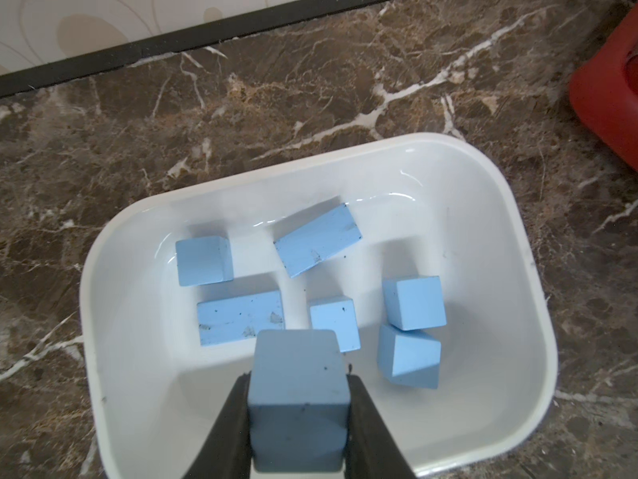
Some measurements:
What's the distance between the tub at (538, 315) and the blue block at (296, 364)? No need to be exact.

14 centimeters

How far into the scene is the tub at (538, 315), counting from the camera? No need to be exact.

15 centimeters

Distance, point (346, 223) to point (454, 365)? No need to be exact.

12 centimeters

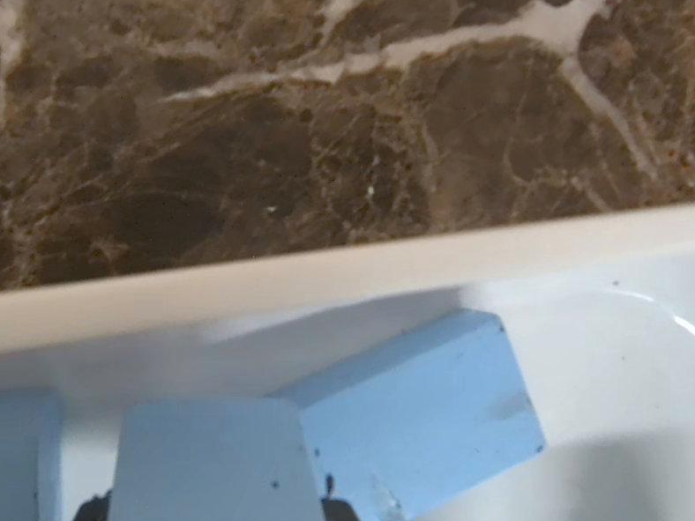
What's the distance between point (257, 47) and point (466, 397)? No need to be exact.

8 centimeters

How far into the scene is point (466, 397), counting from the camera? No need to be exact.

13 centimeters

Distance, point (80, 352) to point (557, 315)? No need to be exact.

11 centimeters

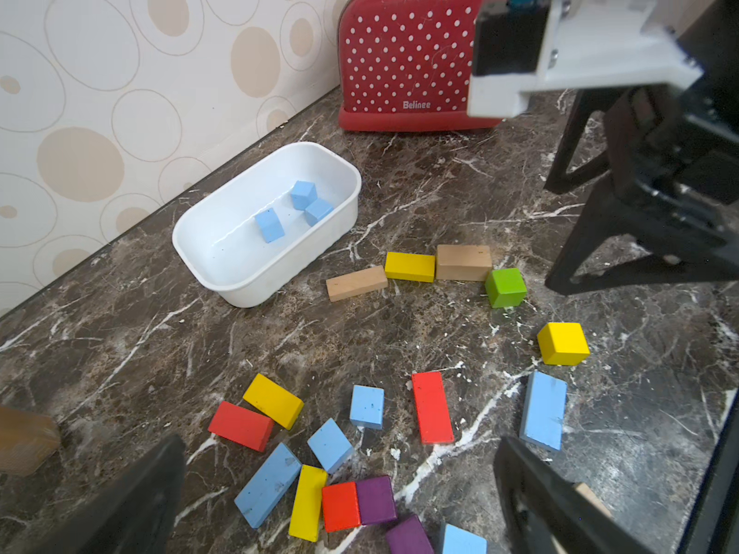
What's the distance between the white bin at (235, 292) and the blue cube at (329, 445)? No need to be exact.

18 centimeters

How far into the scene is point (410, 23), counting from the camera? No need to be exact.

43 centimeters

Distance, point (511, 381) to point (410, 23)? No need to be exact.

44 centimeters

